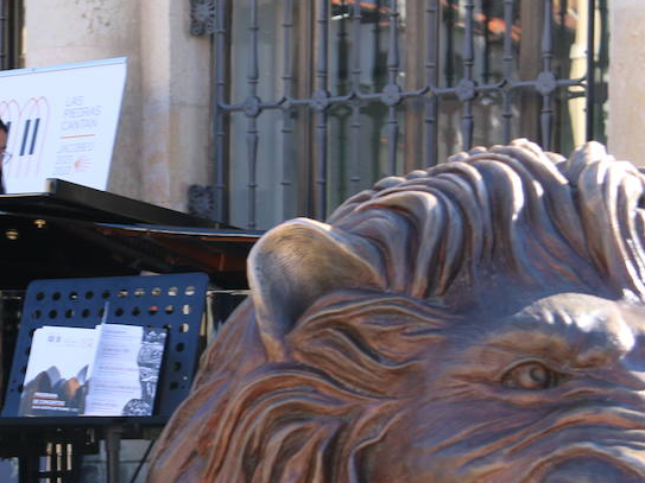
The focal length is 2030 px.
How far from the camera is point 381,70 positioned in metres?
9.35

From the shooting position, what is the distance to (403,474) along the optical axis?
1.66 metres

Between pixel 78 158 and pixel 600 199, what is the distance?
7.14 metres

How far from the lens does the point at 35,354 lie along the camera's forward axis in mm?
5435

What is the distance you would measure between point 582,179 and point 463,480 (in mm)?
295

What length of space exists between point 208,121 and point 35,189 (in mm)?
1299

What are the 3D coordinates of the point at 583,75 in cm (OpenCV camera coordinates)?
(110, -70, 879)

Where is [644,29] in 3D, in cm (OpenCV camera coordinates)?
(119, -79, 775)

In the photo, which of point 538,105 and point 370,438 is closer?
point 370,438

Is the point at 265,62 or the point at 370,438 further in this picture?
the point at 265,62

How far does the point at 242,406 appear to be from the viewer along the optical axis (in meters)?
1.74

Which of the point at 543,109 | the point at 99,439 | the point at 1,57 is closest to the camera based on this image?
the point at 99,439

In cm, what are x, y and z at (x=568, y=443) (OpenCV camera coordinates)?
(19, 16, 161)

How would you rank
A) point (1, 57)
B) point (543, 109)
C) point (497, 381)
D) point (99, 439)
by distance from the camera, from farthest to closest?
point (1, 57) → point (543, 109) → point (99, 439) → point (497, 381)

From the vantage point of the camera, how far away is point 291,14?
31.6ft

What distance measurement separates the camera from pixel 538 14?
892 cm

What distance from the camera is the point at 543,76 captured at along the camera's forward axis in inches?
347

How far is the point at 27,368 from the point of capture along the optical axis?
547 centimetres

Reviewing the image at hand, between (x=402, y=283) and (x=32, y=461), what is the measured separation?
4841 mm

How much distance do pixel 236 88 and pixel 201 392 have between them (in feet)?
26.3

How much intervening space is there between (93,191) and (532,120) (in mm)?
3969

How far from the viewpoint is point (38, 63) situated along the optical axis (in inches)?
367

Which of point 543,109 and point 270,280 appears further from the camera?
point 543,109
